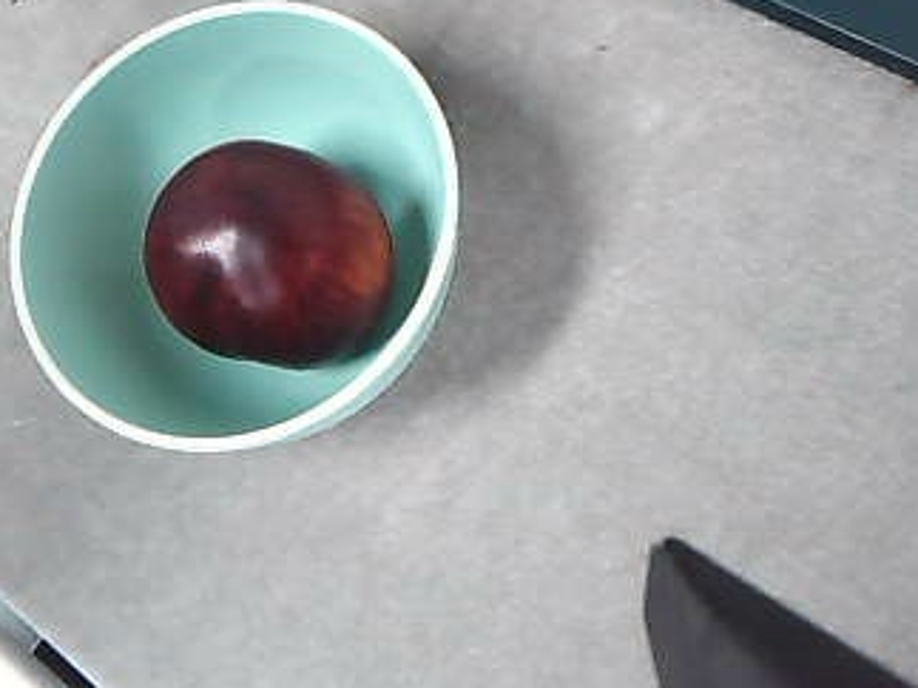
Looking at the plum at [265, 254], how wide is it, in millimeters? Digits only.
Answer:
65
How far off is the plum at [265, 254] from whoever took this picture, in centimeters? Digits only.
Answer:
31.3
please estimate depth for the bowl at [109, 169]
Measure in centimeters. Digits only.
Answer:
35.7
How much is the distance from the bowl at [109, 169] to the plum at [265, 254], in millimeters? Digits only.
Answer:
67
